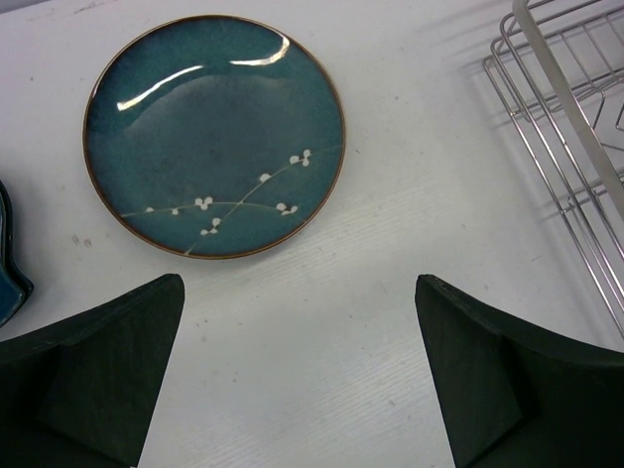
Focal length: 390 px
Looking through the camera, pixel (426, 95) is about 40cm away.
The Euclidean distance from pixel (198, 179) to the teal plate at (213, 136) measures 4cm.
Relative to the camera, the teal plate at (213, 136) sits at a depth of 36cm.
